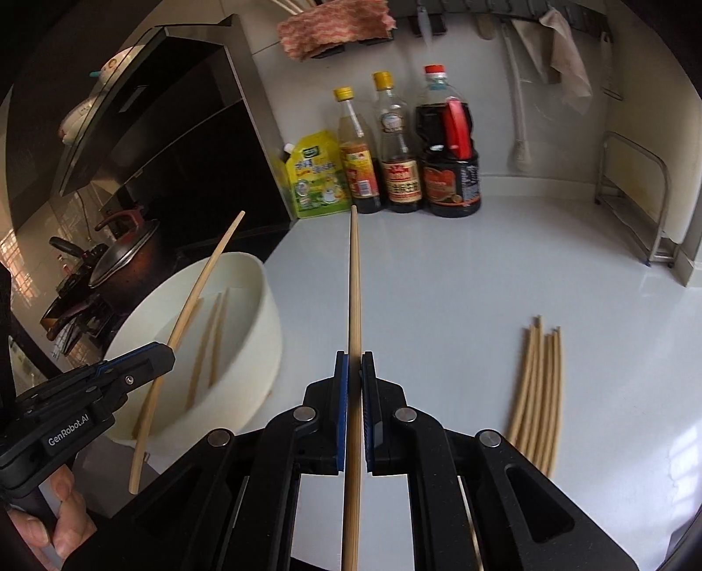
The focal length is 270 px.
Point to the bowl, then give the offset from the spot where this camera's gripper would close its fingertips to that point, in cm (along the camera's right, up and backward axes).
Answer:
(259, 334), offset (-8.3, 0.7, -9.7)

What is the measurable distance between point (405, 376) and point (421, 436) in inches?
7.16

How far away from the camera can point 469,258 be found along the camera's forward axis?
1.111ft

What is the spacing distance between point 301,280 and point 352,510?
33.9cm

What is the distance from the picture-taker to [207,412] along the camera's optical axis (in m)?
0.178

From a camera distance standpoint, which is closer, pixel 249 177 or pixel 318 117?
pixel 318 117

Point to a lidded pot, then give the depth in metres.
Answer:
[127,259], 0.325 metres

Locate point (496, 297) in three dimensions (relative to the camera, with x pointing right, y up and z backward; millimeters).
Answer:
(165, 3, -279)

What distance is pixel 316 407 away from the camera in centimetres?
8.4

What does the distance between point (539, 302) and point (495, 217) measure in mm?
206

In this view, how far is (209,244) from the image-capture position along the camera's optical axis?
647 mm

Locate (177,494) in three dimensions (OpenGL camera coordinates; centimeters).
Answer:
(-4.4, -4.9, -4.4)

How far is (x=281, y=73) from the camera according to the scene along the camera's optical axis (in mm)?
387

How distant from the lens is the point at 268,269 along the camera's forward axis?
0.450 metres

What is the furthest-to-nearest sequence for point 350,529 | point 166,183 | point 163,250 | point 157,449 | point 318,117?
point 166,183, point 318,117, point 163,250, point 157,449, point 350,529

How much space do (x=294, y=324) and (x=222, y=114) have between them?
0.442 meters

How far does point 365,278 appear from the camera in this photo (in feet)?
1.195

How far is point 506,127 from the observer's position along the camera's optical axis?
1.186 feet
